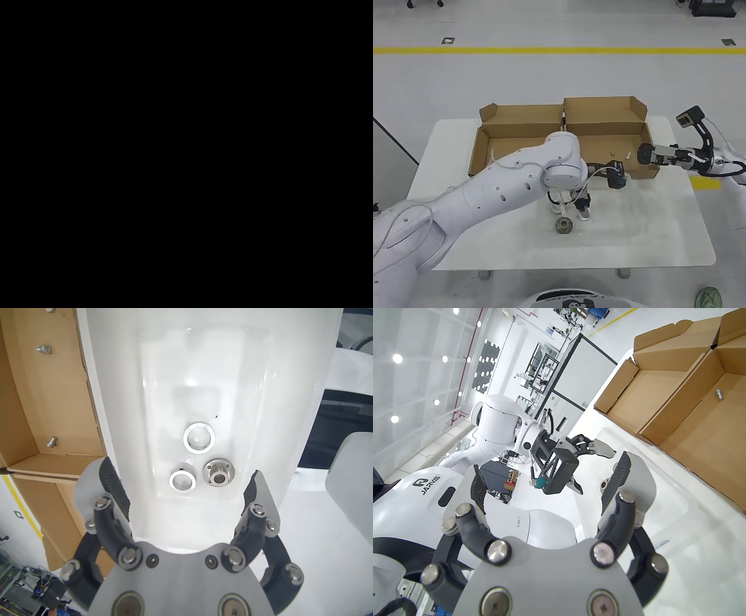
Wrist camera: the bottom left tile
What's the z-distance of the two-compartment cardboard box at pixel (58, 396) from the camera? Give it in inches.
8.7 inches
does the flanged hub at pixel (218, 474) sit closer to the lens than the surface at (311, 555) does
yes
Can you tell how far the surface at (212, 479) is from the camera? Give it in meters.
0.233 meters
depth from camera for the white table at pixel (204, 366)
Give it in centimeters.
18.3 centimeters
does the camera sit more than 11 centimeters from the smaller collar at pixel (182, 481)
yes
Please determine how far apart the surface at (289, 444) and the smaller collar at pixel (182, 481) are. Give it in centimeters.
18.9 centimeters
